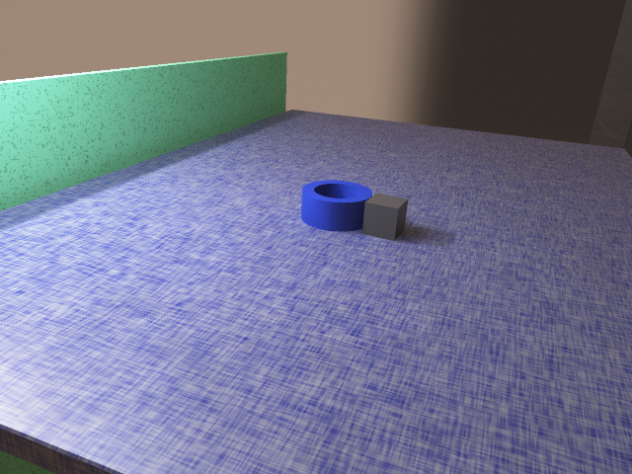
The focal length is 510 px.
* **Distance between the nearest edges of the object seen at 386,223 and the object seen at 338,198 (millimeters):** 5
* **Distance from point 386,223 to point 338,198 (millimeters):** 85
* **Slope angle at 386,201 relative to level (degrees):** 2
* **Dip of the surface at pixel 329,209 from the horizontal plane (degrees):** 90
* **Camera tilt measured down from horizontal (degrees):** 23
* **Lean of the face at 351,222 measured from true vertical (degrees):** 0
